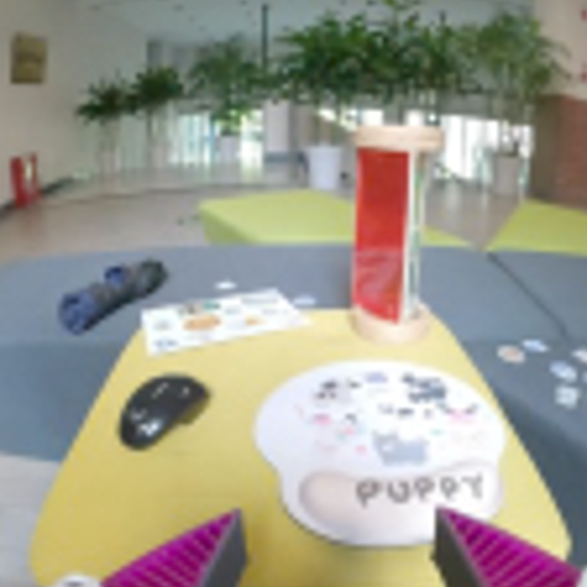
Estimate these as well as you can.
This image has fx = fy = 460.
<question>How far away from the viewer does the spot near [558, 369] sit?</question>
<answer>54.0cm.</answer>
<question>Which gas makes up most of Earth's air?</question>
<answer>Nitrogen</answer>
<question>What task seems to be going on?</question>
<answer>Handling items on a table</answer>
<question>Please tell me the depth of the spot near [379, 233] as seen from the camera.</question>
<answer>51.6cm.</answer>
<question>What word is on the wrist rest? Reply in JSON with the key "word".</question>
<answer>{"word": "PUPPY"}</answer>
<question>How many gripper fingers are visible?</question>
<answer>There are two gripper fingers visible.</answer>
